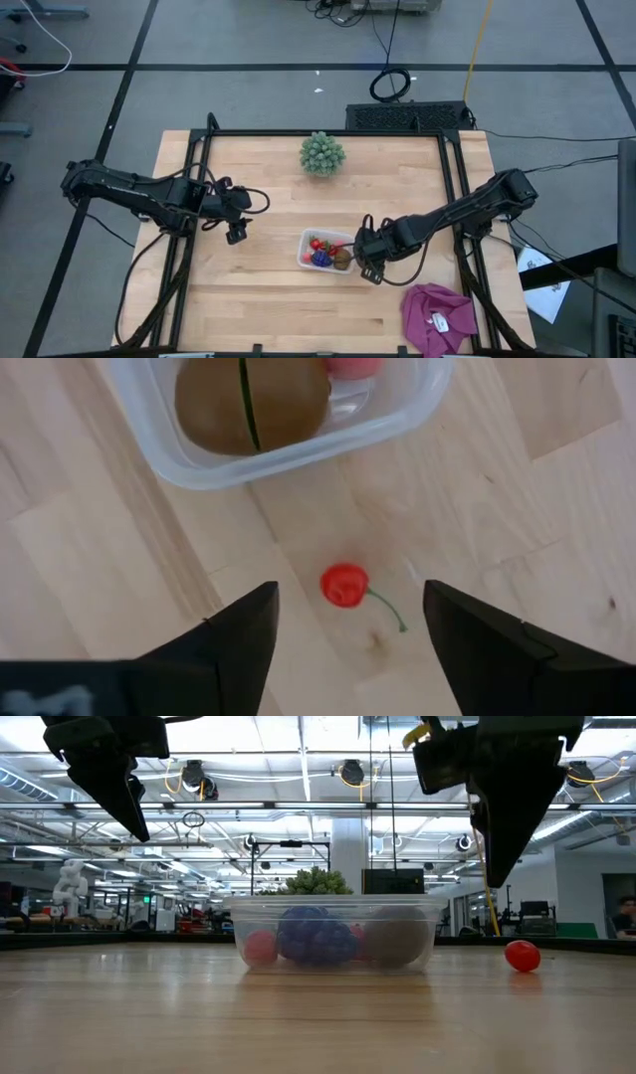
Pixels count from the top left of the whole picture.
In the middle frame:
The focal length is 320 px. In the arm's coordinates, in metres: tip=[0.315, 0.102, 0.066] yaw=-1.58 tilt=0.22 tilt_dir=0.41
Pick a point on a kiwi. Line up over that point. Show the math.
Kiwi: pixel (251, 403)
Where the gripper would land: (350, 551)
Offset right in the image ≈ -0.041 m
Offset up in the image ≈ 0.070 m
Image right, in the arm's axes = (cos(yaw), sin(yaw)) = (cos(-1.58), sin(-1.58)) = (-0.009, -1.000)
Image up, in the arm's axes = (-sin(yaw), cos(yaw)) = (1.000, -0.009)
Move = offset right × image right + offset up × image up = -0.041 × (-0.009, -1.000) + 0.070 × (1.000, -0.009) = (0.070, 0.040) m
Target = tip + move = (0.315, 0.102) + (0.070, 0.040) = (0.385, 0.142) m
Length of the move = √(0.070² + 0.040²) = 0.081 m
Lined up to begin with (within 0.02 m)? 0.081 ≥ 0.02, so no
